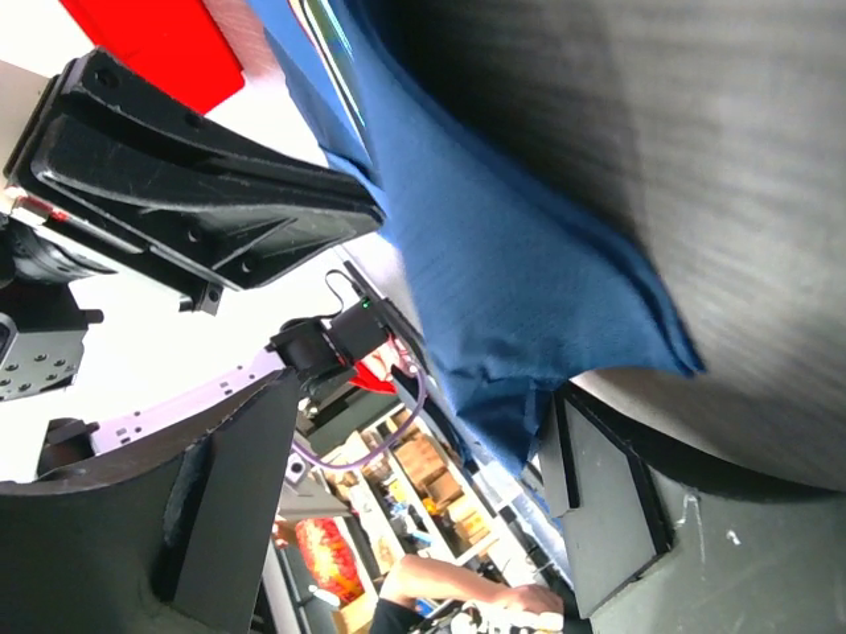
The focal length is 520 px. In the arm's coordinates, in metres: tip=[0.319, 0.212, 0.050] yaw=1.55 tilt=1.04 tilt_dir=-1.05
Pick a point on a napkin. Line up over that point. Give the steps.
Napkin: pixel (529, 264)
Where the gripper would land: (520, 307)
Offset right in the image ≈ 0.000 m
Offset up in the image ≈ 0.051 m
Image right, in the arm's axes = (cos(yaw), sin(yaw)) = (cos(1.55), sin(1.55)) = (0.021, 1.000)
Image up, in the arm's axes = (-sin(yaw), cos(yaw)) = (-1.000, 0.021)
Move = offset right · image right + offset up · image up = 0.000 · (0.021, 1.000) + 0.051 · (-1.000, 0.021) = (-0.051, 0.001) m
New position = tip + move = (0.319, 0.212) + (-0.051, 0.001) = (0.268, 0.213) m
Distance to move = √((-0.051)² + 0.001²) = 0.051 m
Lined up before the move (within 0.02 m)? 0.051 ≥ 0.02, so no
